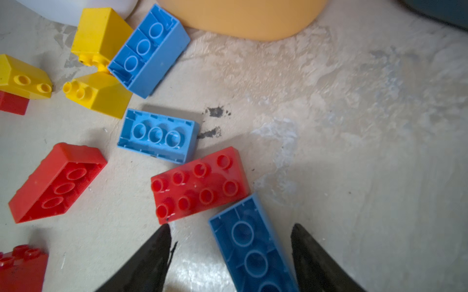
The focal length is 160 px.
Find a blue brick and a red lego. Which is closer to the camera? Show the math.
Blue brick: pixel (160, 136), depth ≈ 13.5 cm
Red lego: pixel (207, 184), depth ≈ 11.2 cm
Comparison: 11.2 < 13.5
Closer to the camera: red lego
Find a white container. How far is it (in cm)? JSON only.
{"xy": [62, 11], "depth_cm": 15.0}
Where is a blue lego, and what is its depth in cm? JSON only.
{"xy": [150, 52], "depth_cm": 13.3}
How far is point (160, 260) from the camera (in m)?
0.083
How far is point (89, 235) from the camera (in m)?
0.145
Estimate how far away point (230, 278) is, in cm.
11.4
